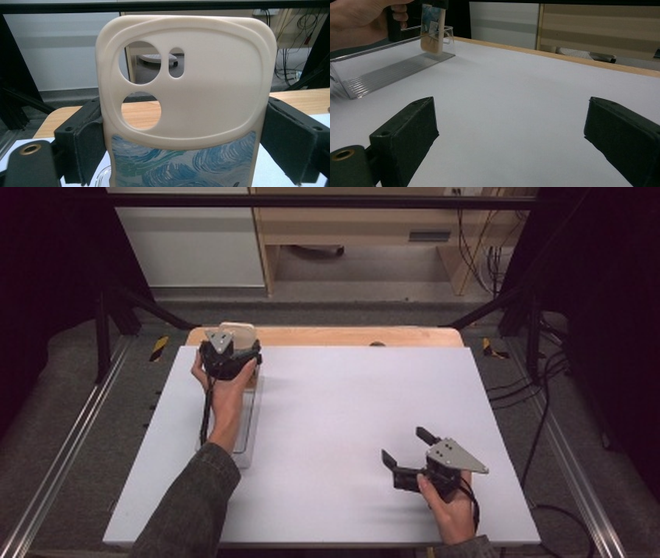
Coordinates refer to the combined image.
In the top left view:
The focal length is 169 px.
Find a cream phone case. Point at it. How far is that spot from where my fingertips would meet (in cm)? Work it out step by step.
Where the fingertips would meet: pixel (179, 104), depth ≈ 11.4 cm
Cream phone case: pixel (186, 101), depth ≈ 7.6 cm
Ahead = object depth − fingertip depth = 7.6 − 11.4 = -3.8 cm
Right of the fingertips ≈ 0.0 cm
Down from the fingertips ≈ -0.4 cm
Total distance = √(ahead² + right² + down²) = √((-3.8)² + 0.0² + (-0.4)²) = 3.8 cm
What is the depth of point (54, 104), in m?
1.313
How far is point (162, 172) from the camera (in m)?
0.083
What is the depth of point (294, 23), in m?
1.293
